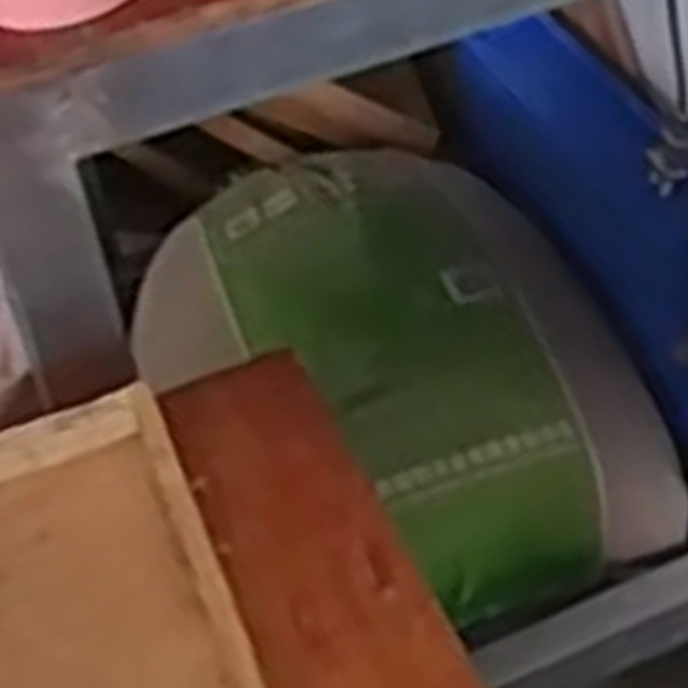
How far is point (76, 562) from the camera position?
2.454 ft

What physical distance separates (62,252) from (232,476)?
0.138 metres

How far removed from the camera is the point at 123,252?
1549 mm

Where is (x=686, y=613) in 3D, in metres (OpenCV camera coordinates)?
(0.246, 0.193, 1.230)

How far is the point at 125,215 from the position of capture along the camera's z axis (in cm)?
151.4

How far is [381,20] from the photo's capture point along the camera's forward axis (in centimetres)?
81.1

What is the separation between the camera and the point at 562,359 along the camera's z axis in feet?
4.248

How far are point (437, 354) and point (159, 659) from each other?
1.826 ft

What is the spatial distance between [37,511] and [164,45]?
215 millimetres

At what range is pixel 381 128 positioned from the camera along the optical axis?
58.32 inches

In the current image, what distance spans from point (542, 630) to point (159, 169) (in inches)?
21.51

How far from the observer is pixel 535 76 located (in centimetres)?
138.8

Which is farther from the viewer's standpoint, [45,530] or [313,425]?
[313,425]

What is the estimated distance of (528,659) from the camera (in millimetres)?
1209

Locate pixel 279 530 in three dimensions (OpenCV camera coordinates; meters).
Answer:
(-0.030, 0.088, 0.836)

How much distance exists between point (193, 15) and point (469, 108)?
2.336 feet

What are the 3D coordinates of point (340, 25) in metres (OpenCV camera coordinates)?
(-0.002, -0.151, 0.807)

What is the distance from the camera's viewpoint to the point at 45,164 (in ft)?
2.584

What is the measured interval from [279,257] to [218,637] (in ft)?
2.076
